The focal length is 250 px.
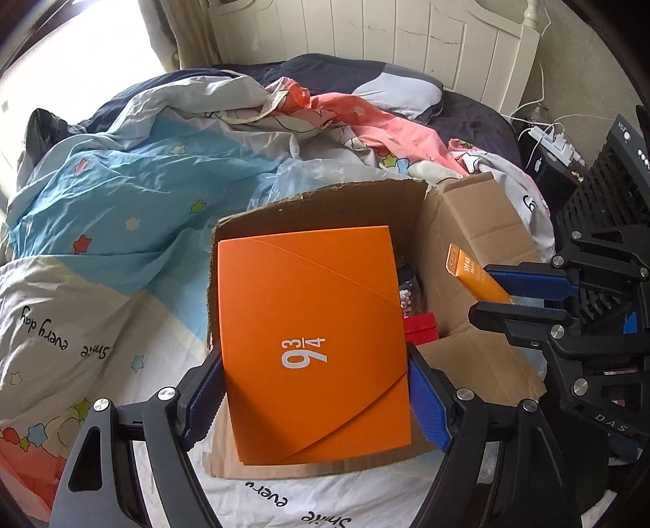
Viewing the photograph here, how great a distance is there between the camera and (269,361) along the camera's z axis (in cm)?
9.3

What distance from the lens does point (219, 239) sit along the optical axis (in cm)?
25.0

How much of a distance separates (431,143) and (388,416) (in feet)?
1.702

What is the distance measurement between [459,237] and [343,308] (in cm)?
19.0

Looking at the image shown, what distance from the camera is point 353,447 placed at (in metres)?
0.086

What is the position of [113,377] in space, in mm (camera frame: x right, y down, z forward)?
(-371, 184, 322)

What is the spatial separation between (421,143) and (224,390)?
1.794 feet

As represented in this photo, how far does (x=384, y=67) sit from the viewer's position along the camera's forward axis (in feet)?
2.132

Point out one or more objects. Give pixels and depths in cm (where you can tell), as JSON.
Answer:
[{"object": "open cardboard box", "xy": [467, 236], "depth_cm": 20.9}, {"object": "star-print duvet", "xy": [122, 191], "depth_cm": 29.2}, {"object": "white headboard", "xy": [406, 45]}, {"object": "orange box", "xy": [313, 337], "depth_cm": 9.5}]

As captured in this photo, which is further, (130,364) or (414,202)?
(130,364)

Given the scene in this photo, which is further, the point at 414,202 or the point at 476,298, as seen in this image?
the point at 414,202

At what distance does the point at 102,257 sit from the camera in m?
0.286

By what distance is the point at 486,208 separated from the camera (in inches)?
8.27

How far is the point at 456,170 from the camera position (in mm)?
394

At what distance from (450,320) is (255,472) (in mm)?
263

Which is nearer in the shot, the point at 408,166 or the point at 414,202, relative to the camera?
the point at 414,202

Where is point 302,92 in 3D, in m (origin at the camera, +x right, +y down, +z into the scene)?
(-0.032, -0.467, 0.503)

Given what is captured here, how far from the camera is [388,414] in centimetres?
8.9
